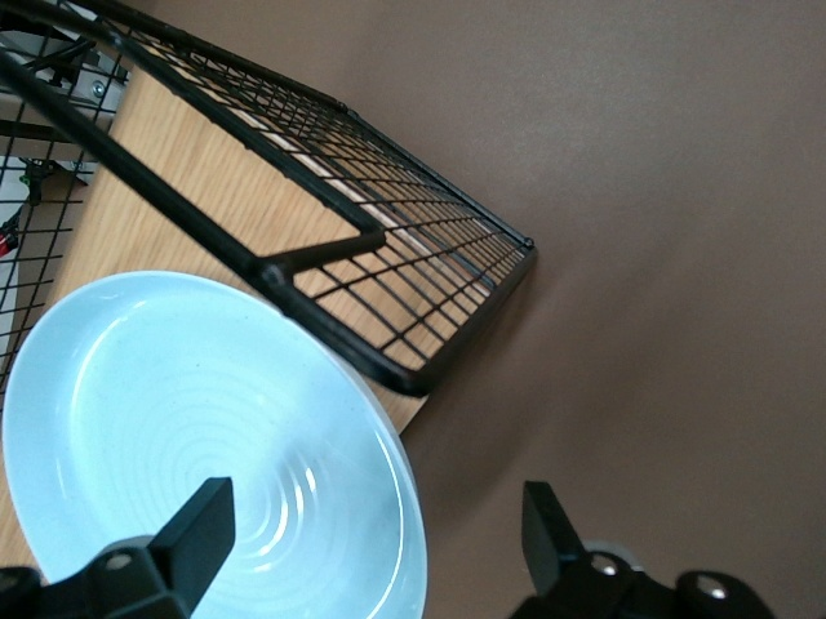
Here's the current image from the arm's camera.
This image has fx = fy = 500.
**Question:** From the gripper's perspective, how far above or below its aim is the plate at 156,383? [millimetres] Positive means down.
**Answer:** -27

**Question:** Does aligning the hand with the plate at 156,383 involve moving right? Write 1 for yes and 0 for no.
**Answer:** 0

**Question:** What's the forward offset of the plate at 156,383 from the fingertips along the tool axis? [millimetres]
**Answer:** 39

